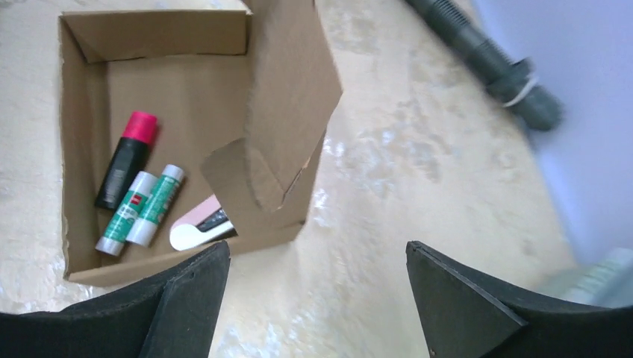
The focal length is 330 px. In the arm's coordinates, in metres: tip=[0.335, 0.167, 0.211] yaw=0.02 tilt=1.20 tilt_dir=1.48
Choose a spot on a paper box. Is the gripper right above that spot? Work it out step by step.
Paper box: pixel (229, 71)
Going straight down, the gripper lands at: (267, 277)
Gap right in the image ≈ -0.062 m
Gap up in the image ≈ 0.248 m
Image right, in the arm's axes = (cos(yaw), sin(yaw)) = (cos(0.02), sin(0.02)) = (1.000, 0.020)
Image up, in the arm's axes = (-sin(yaw), cos(yaw)) = (-0.020, 1.000)
Move = gap right * image right + gap up * image up = -0.062 * (1.000, 0.020) + 0.248 * (-0.020, 1.000) = (-0.067, 0.247) m
New position = tip + move = (0.335, 0.167) + (-0.067, 0.247) = (0.268, 0.414) m
Distance to move = sqrt((-0.067)^2 + 0.247^2) = 0.256 m
Lined up (within 0.02 m)? 0.256 >= 0.02, so no
